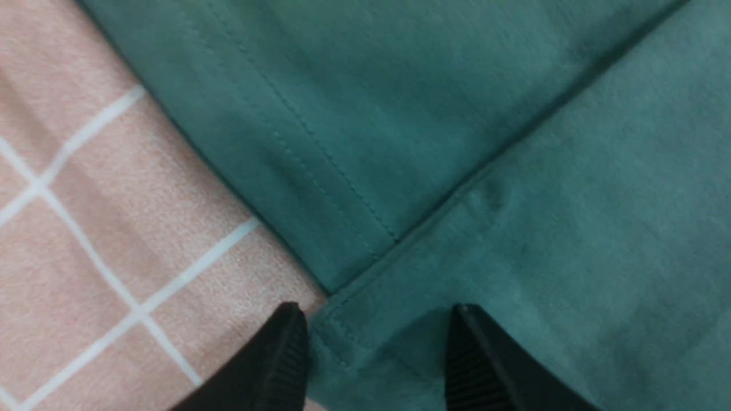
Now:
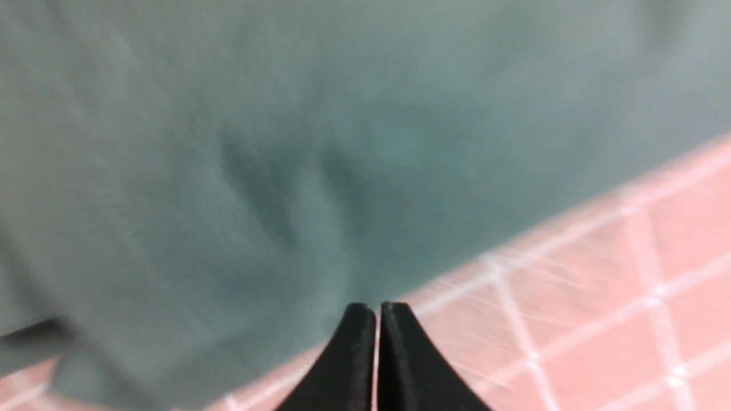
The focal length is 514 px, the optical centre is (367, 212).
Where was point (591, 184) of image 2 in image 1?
out of view
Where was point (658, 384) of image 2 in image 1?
out of view
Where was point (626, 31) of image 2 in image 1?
out of view
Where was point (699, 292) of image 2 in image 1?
out of view
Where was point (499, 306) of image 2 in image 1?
out of view
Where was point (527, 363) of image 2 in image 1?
out of view
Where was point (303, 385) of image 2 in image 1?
on the gripper
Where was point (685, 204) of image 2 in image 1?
out of view
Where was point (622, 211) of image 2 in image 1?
out of view
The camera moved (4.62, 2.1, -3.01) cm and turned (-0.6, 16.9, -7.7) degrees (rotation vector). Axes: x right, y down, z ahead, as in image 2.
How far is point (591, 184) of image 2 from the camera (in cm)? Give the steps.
In image 1: out of view, so can't triangulate
Depth by eye ≈ 17.1 cm
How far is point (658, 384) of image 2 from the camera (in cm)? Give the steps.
In image 1: out of view, so can't triangulate
Depth by eye ≈ 20.5 cm
